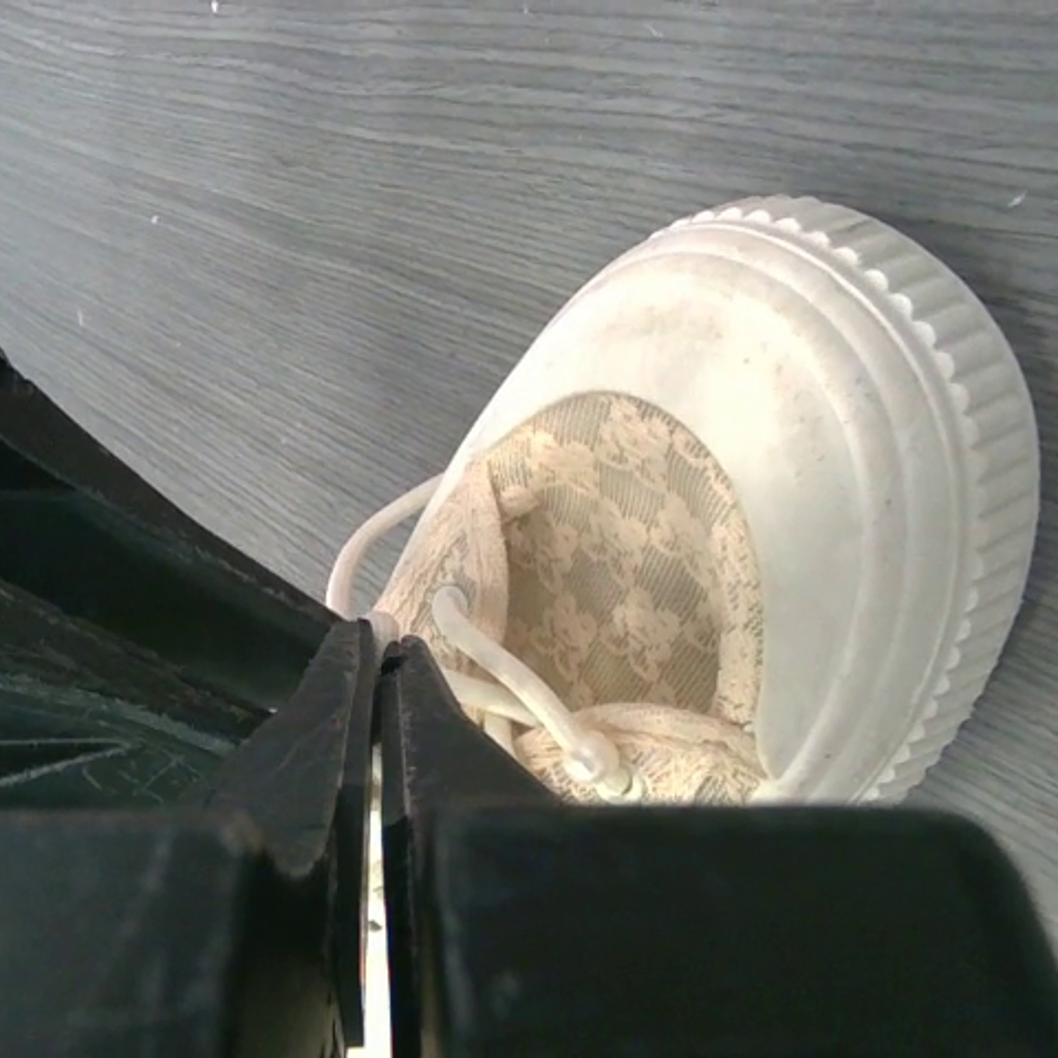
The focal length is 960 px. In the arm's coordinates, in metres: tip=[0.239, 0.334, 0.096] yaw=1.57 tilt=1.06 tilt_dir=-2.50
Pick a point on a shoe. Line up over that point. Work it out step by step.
Shoe: at (673, 457)
Spot straight below the gripper: (577, 615)
Gap right in the picture: about 0.030 m
Gap up in the picture: about 0.031 m
Picture right, in the arm's axes = (cos(yaw), sin(yaw)) = (cos(1.57), sin(1.57)) = (0.001, 1.000)
Picture up, in the arm's axes = (-sin(yaw), cos(yaw)) = (-1.000, 0.001)
Move = gap right * picture right + gap up * picture up = 0.030 * (0.001, 1.000) + 0.031 * (-1.000, 0.001) = (-0.031, 0.030) m
New position = tip + move = (0.239, 0.334) + (-0.031, 0.030) = (0.208, 0.364) m
Distance to move = sqrt((-0.031)^2 + 0.030^2) = 0.043 m
Lined up before the move (within 0.02 m)? 0.043 >= 0.02, so no
